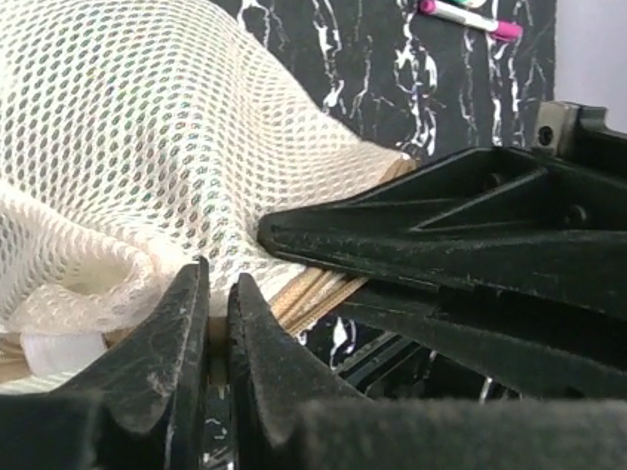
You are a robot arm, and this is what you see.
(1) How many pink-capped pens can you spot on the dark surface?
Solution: There is one pink-capped pen.
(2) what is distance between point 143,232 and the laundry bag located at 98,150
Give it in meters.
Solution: Best guess: 0.032 metres.
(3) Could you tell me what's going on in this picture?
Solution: Black robotic grippers are at a white mesh fabric item with a tan edge, above a black surface with white marbling, with a pink-and-white pen lying nearby.
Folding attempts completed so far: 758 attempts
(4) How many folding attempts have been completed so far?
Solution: So far, 758 folding attempts have been completed.
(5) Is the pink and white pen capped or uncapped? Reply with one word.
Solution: Capped
